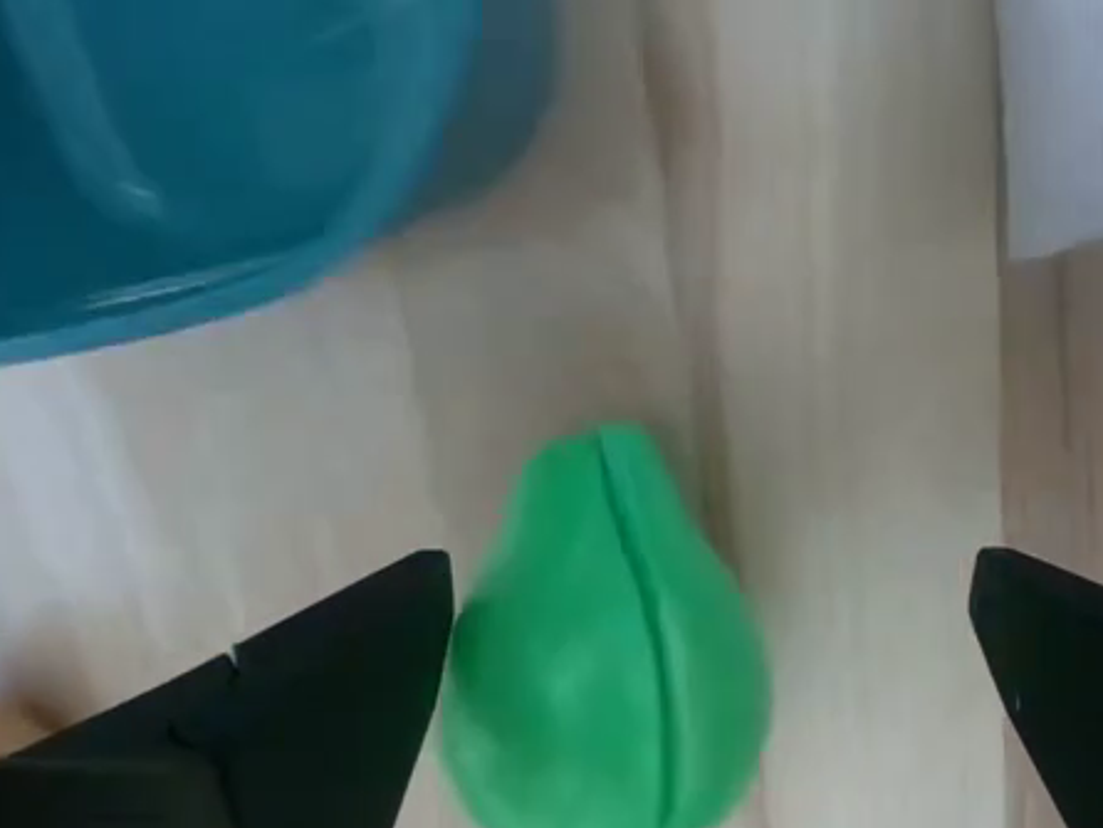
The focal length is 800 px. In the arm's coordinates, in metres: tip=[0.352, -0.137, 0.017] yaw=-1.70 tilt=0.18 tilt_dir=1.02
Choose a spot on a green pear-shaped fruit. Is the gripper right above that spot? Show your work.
Green pear-shaped fruit: at (602, 656)
Spot straight below the gripper: (722, 586)
Offset right in the picture ~ -0.015 m
Offset up in the picture ~ -0.006 m
Picture right, in the arm's axes = (cos(yaw), sin(yaw)) = (cos(-1.70), sin(-1.70)) = (-0.129, -0.992)
Picture up, in the arm's axes = (-sin(yaw), cos(yaw)) = (0.992, -0.129)
Move = offset right * picture right + offset up * picture up = -0.015 * (-0.129, -0.992) + (-0.006) * (0.992, -0.129) = (-0.004, 0.016) m
Target = tip + move = (0.352, -0.137) + (-0.004, 0.016) = (0.348, -0.121) m
Length of the move = sqrt((-0.004)**2 + 0.016**2) = 0.016 m
Lined up (within 0.02 m)? 0.016 < 0.02, so yes
